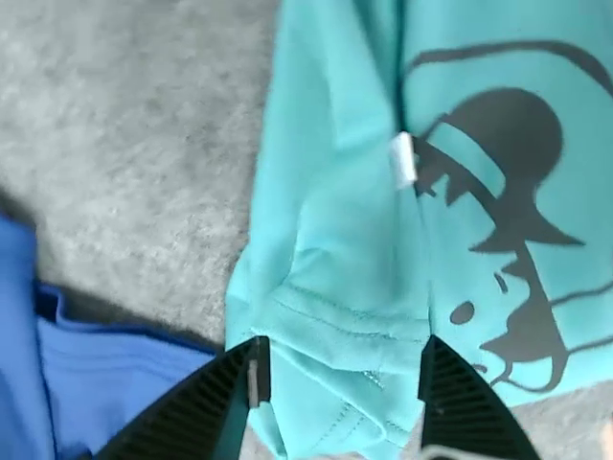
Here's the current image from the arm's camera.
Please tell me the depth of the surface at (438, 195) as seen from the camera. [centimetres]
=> 14.3 centimetres
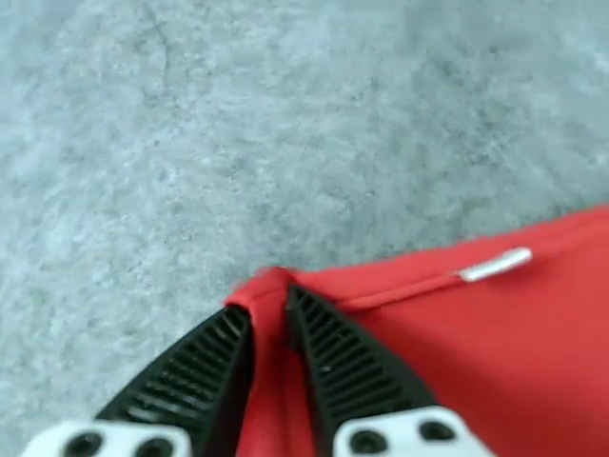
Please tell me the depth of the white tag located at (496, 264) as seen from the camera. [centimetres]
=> 10.0 centimetres
